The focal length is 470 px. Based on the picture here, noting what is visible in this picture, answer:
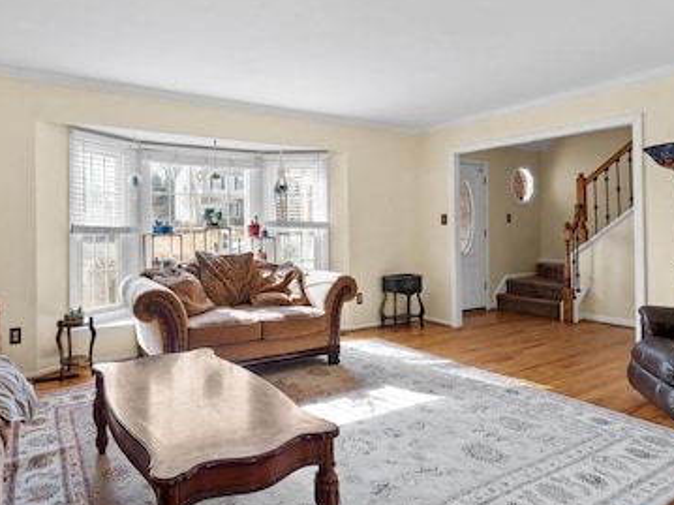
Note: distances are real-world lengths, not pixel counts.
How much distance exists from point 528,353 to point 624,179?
12.6 feet

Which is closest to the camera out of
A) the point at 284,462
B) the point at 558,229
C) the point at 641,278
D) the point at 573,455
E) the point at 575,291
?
the point at 284,462

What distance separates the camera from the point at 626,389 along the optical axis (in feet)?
12.5

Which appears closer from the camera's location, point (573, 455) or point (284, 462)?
point (284, 462)

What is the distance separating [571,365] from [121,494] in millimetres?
3781

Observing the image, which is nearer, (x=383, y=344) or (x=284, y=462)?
(x=284, y=462)

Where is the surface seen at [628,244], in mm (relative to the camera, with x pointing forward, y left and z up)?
(6284, -3314, 109)

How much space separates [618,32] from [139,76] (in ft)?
11.1

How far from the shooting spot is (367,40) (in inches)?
125

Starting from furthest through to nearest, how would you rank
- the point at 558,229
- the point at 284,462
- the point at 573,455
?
1. the point at 558,229
2. the point at 573,455
3. the point at 284,462

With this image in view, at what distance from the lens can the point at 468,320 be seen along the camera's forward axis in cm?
638

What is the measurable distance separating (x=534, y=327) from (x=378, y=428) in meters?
3.77

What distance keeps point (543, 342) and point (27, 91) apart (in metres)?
5.32

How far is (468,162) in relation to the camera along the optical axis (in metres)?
6.92

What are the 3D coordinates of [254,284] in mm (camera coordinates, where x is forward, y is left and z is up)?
(4242, 799, -290)

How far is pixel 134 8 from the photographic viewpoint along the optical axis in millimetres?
2412

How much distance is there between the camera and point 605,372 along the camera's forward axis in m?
4.24

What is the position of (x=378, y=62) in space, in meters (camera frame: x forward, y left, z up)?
(3.62, -0.27, 1.45)

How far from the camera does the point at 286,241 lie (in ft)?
17.9

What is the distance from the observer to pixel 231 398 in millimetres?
1959

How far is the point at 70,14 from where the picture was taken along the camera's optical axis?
241 cm

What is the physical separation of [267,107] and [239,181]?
933 millimetres

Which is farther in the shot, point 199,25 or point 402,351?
point 402,351
